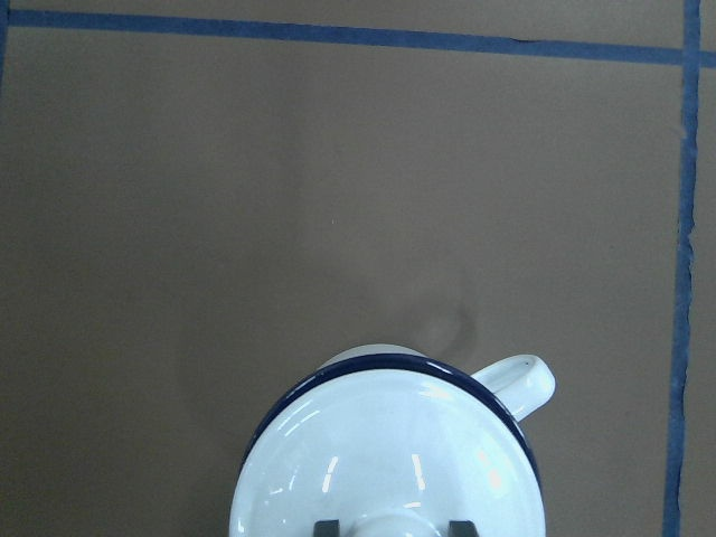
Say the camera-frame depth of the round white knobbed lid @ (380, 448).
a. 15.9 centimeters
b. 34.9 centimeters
a
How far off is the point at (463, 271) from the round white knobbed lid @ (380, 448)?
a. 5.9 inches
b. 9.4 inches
a
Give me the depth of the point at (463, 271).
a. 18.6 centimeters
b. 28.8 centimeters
b
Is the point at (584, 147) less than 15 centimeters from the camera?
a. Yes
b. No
b
